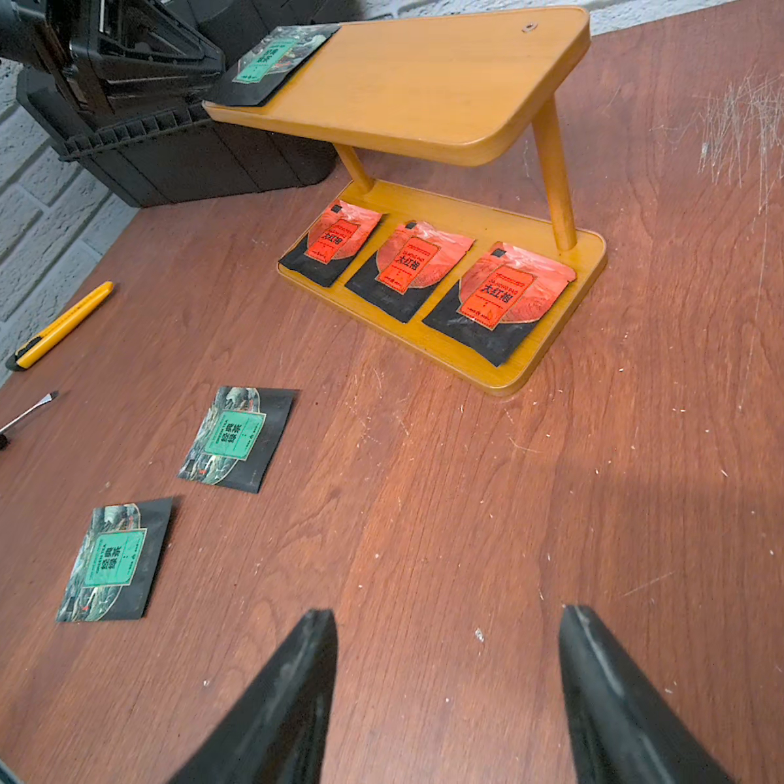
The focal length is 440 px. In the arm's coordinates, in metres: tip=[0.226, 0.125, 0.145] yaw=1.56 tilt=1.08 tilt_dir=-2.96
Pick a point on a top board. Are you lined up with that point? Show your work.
Top board: at (422, 81)
Spot straight below the gripper: (549, 669)
Error right in the picture ~ -0.018 m
Error up in the picture ~ 0.240 m
Picture right, in the arm's axes = (cos(yaw), sin(yaw)) = (cos(1.56), sin(1.56)) = (0.011, 1.000)
Picture up, in the arm's axes = (-sin(yaw), cos(yaw)) = (-1.000, 0.011)
Move = error right * picture right + error up * picture up = -0.018 * (0.011, 1.000) + 0.240 * (-1.000, 0.011) = (-0.240, -0.015) m
New position = tip + move = (0.226, 0.125) + (-0.240, -0.015) = (-0.014, 0.110) m
Length of the move = sqrt((-0.240)**2 + (-0.015)**2) = 0.240 m
Lined up (within 0.02 m)? 0.240 >= 0.02, so no
